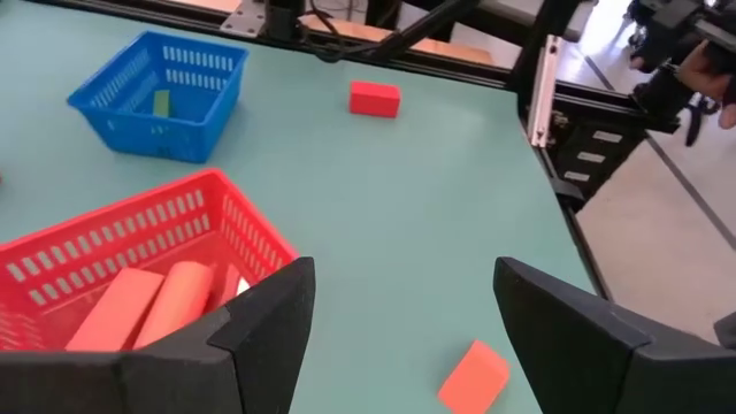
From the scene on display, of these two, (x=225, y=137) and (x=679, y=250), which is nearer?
(x=225, y=137)

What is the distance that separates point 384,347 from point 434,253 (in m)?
0.10

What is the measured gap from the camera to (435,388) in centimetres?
25.7

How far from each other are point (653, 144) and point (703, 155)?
33.5cm

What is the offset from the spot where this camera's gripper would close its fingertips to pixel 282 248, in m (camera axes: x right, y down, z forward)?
(-0.068, 0.006, 0.134)

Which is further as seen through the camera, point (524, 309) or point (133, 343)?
point (133, 343)

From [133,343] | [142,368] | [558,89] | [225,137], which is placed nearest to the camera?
[142,368]

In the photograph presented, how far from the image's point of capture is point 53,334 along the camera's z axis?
232 mm

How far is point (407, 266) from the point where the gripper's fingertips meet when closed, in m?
0.22

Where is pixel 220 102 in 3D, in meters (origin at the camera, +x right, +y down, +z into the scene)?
(-0.138, -0.099, 0.340)

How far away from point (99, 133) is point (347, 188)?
0.23m

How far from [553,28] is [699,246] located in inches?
71.15

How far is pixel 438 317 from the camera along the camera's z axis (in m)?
0.29

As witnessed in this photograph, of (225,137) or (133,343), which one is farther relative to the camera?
(225,137)

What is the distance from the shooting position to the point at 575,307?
0.07 meters

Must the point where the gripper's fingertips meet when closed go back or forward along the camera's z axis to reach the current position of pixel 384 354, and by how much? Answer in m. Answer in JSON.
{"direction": "forward", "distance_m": 0.157}

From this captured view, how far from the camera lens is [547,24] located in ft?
1.62

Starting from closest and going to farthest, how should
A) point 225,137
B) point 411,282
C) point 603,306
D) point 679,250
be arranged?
1. point 603,306
2. point 411,282
3. point 225,137
4. point 679,250

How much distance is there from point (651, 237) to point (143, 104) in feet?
6.62

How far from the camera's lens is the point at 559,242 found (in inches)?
14.81

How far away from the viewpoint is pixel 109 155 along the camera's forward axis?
343 millimetres

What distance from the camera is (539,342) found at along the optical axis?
0.08 m

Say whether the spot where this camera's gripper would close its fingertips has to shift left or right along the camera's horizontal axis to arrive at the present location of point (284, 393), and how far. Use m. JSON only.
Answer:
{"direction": "left", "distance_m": 0.029}

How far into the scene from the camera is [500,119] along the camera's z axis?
514 millimetres

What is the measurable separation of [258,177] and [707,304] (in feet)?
6.18

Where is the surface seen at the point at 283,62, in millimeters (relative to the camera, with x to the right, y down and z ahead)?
(-120, -202, 507)

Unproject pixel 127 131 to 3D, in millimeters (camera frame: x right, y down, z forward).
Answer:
(-214, -69, 323)
